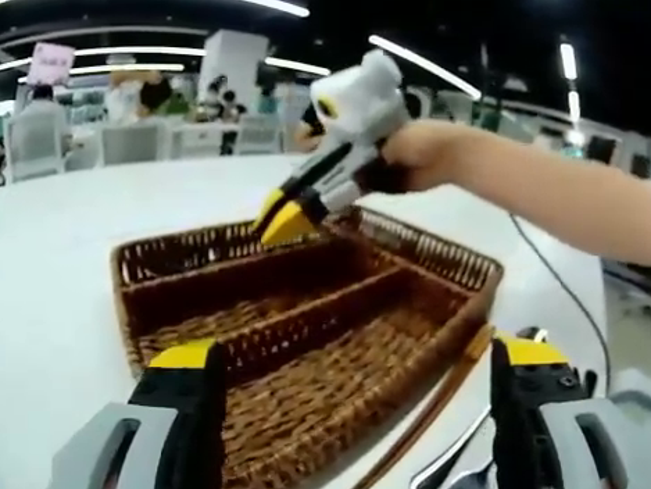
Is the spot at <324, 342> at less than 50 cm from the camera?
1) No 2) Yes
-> 2) Yes
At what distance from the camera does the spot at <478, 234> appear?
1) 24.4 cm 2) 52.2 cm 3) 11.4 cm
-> 2) 52.2 cm
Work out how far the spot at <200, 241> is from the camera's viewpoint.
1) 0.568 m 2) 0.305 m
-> 2) 0.305 m
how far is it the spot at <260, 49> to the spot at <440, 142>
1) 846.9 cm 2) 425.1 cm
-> 2) 425.1 cm
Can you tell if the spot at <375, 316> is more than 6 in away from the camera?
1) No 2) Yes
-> 2) Yes
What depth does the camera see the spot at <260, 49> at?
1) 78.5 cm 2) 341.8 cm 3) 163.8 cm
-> 2) 341.8 cm
